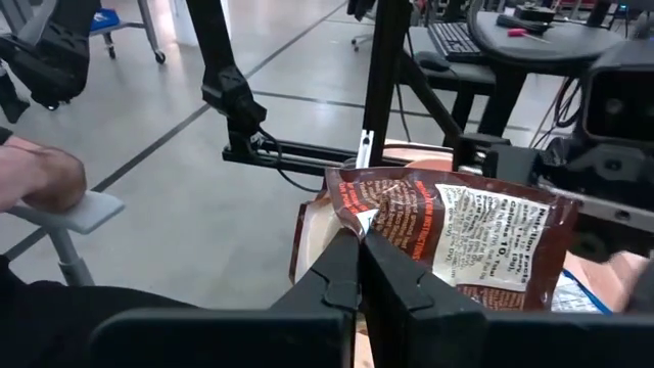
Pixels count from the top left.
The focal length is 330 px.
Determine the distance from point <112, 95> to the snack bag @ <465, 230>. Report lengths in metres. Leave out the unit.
3.55
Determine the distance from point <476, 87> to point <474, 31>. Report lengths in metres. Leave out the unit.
0.30
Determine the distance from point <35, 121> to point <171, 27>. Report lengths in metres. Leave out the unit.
2.67
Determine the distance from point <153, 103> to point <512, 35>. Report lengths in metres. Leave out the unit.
2.79
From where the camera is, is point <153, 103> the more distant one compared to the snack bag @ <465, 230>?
yes
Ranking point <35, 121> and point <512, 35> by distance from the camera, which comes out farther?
point <35, 121>
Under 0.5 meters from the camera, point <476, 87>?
no
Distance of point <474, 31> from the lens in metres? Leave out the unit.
1.11
